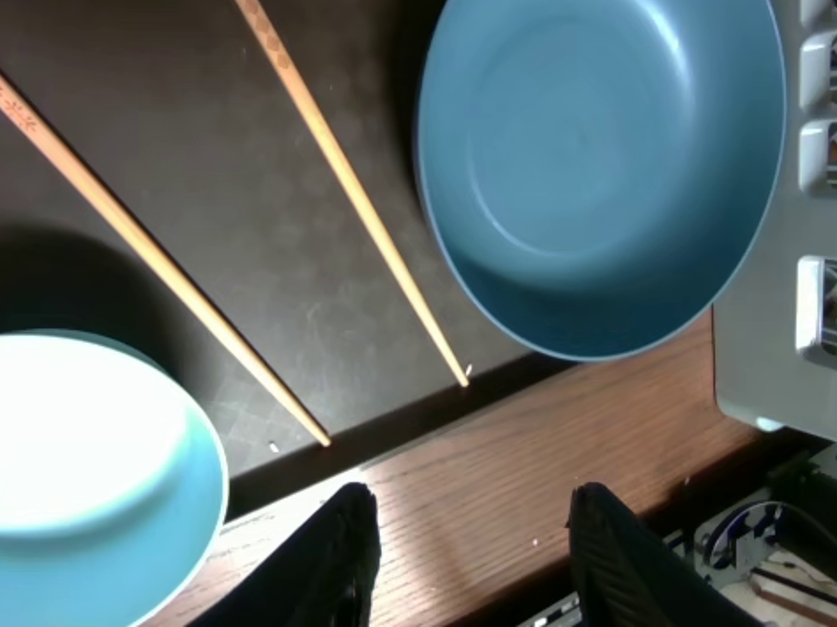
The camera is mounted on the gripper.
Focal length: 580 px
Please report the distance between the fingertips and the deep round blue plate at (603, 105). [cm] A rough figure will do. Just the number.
25
